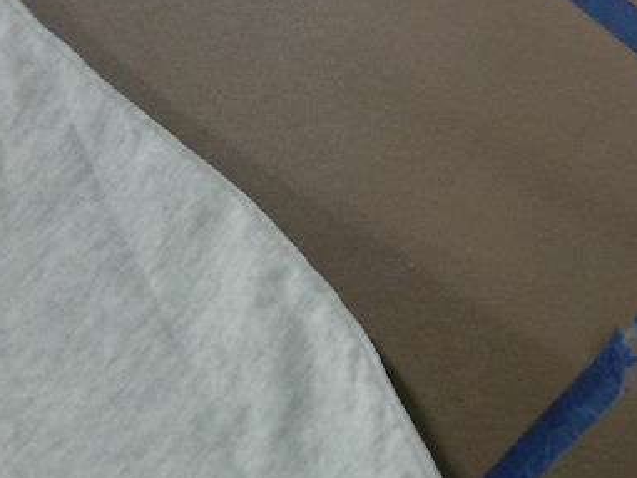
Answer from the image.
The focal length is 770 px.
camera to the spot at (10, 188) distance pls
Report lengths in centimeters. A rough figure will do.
Approximately 23 cm.
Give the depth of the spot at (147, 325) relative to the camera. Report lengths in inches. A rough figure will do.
It's 9 in away.
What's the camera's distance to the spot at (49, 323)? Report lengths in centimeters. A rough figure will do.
Approximately 22 cm.
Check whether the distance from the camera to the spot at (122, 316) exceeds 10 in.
No
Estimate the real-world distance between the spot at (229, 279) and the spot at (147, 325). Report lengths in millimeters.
~26 mm
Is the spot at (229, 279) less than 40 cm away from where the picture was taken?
Yes
